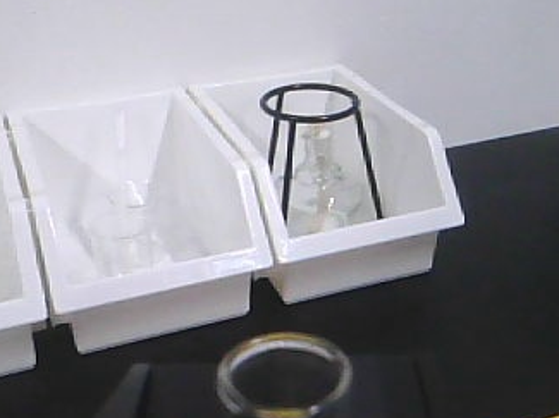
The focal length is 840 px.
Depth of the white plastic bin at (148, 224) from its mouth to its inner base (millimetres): 105
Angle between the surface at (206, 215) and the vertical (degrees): 9
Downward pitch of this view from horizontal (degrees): 27
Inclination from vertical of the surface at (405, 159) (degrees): 6
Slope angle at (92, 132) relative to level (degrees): 84
